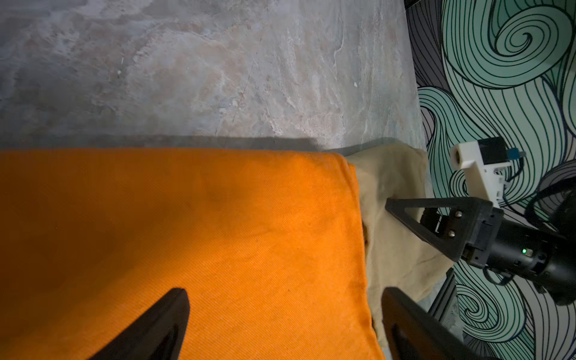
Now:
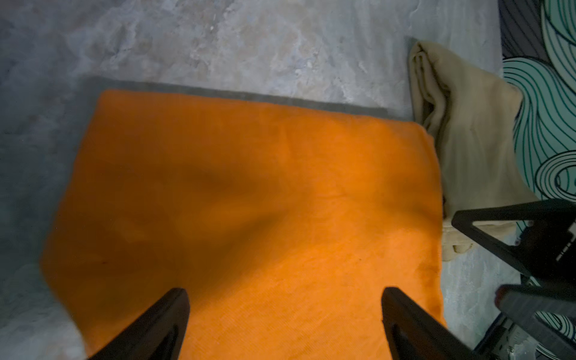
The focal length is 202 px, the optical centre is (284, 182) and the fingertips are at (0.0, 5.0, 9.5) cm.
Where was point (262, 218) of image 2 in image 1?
[176, 270]
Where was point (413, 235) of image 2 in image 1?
[341, 256]
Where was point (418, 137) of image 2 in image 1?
[339, 167]
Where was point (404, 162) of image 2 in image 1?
[327, 191]
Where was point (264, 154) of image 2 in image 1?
[177, 203]
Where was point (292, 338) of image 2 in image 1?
out of view
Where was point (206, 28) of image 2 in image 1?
[112, 73]
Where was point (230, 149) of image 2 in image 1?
[135, 202]
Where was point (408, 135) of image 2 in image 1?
[330, 166]
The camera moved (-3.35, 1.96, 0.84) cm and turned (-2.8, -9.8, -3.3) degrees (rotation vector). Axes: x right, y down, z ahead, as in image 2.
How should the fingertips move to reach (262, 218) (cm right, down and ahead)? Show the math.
Same point in image 1: (176, 270)
Lens distortion: small
With the camera's turn undone = (176, 270) rotated by (2.8, 9.8, 3.3) degrees = (215, 248)
Parallax in x = 215 - 262 = -47 px
Pixels from centre = 215 - 284 = -69 px
Depth = (focal length · move right - pixels from centre · move ahead) / parallax = (202 · (-3.35) - (-69) · 0.84) / (-47) = (-676.7 - (-57.96)) / (-47) = -618.74 / (-47) = 13.2 cm
Right of the camera ≈ -1.5 cm
Down from the camera ≈ 2.2 cm
Offset = (right, down, depth) - fingertips = (-1.5, 2.2, 13.2) - (0.0, 5.0, 9.5) = (-1.5, -2.8, 3.7) cm
Between the fingers? no
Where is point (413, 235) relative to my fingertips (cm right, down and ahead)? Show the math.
Same point in image 1: (341, 256)
Lens distortion: small
With the camera's turn undone = (341, 256) rotated by (2.8, 9.8, 3.3) degrees = (375, 254)
Parallax in x = 375 - 413 = -38 px
Pixels from centre = 375 - 284 = 91 px
Depth = (focal length · move right - pixels from centre · move ahead) / parallax = (202 · (-3.35) - 91 · 0.84) / (-38) = (-676.7 - 76.44) / (-38) = -753.14 / (-38) = 19.8 cm
Right of the camera ≈ 12.6 cm
Down from the camera ≈ 4.9 cm
Offset = (right, down, depth) - fingertips = (12.6, 4.9, 19.8) - (0.0, 5.0, 9.5) = (12.6, -0.1, 10.3) cm
Between the fingers? no
